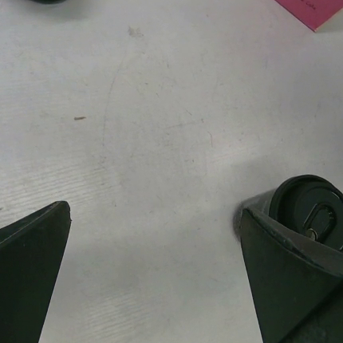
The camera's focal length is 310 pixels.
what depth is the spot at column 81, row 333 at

It's about 30.6 cm away.

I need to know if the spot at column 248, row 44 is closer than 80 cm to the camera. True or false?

True

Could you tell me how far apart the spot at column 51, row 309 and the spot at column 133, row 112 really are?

I get 22.5 cm.

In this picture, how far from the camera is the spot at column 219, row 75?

Estimated at 40.9 cm.

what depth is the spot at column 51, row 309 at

30.1 cm, roughly.

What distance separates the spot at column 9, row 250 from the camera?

The camera is 9.3 cm from the spot at column 9, row 250.

